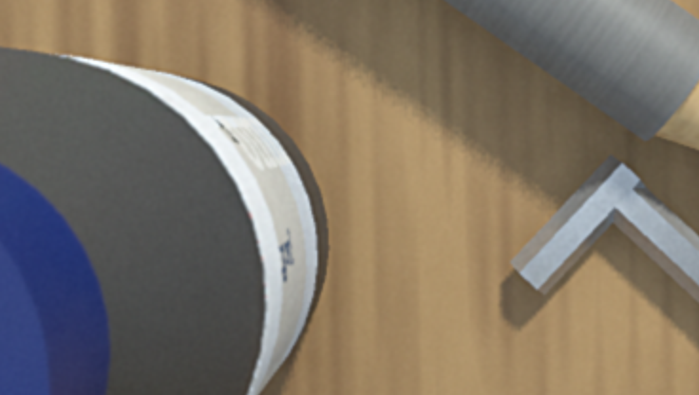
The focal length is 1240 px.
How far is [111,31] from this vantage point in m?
0.167

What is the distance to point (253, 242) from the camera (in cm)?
11.0

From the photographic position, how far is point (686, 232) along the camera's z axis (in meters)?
0.158

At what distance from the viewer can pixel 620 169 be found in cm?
15.7

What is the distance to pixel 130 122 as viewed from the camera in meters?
0.100

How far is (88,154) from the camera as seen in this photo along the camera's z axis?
0.095 m

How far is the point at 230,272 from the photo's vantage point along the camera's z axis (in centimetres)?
10.2
